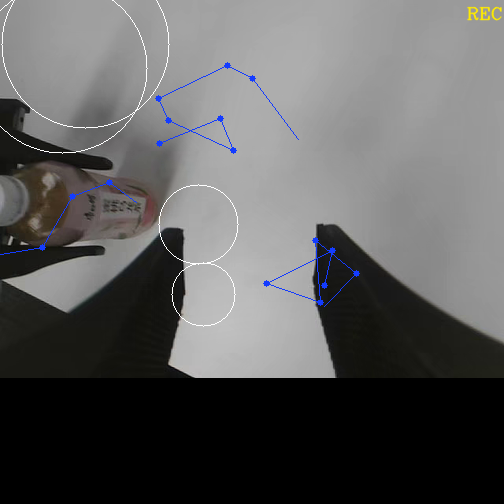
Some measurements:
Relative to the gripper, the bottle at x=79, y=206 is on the left.
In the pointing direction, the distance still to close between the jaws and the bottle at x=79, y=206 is 6 inches.
